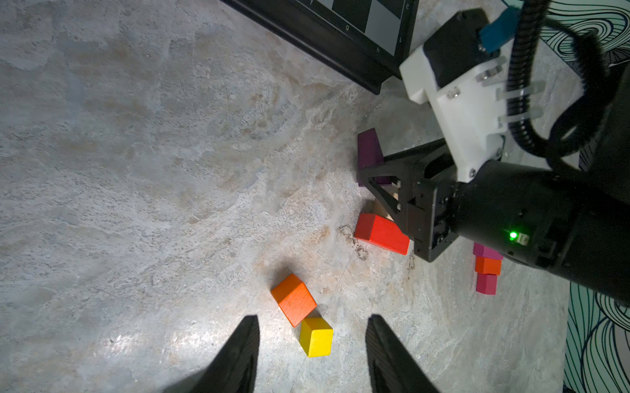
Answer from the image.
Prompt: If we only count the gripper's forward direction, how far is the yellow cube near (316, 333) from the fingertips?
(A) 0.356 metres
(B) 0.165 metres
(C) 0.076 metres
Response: C

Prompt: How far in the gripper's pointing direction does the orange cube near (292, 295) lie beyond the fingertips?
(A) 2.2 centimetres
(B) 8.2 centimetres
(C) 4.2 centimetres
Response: B

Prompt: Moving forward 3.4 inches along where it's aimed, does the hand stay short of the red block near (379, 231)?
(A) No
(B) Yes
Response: B

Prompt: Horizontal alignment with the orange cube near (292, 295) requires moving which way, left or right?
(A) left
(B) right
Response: A

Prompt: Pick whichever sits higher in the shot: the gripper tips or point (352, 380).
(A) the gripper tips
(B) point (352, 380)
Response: A

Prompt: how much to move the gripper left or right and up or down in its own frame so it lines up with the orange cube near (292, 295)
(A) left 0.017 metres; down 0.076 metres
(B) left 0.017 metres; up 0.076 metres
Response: A

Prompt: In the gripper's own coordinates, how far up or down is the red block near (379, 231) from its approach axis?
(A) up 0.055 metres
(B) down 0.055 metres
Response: B

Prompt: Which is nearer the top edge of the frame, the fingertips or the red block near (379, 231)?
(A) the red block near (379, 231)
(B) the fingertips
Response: A

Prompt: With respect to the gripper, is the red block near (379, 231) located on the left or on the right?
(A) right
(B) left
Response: A

